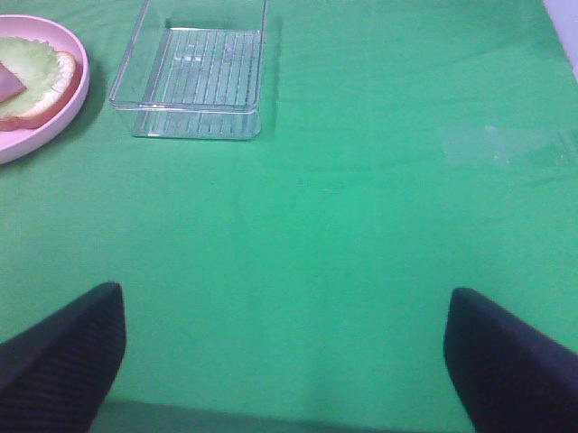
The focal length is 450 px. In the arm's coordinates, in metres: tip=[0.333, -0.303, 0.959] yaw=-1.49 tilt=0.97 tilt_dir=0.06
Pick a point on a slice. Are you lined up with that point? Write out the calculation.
Slice: at (51, 74)
Spot straight below the gripper: (272, 432)
Error right in the picture ≈ -0.218 m
Error up in the picture ≈ 0.313 m
Picture right, in the arm's axes = (cos(yaw), sin(yaw)) = (cos(-1.49), sin(-1.49)) = (0.081, -0.997)
Picture up, in the arm's axes = (-sin(yaw), cos(yaw)) = (0.997, 0.081)
Move = error right × picture right + error up × picture up = -0.218 × (0.081, -0.997) + 0.313 × (0.997, 0.081) = (0.294, 0.243) m
Target = tip + move = (0.333, -0.303) + (0.294, 0.243) = (0.627, -0.060) m
Distance to move = √(0.294² + 0.243²) = 0.381 m
Lined up (within 0.02 m)? 0.381 ≥ 0.02, so no
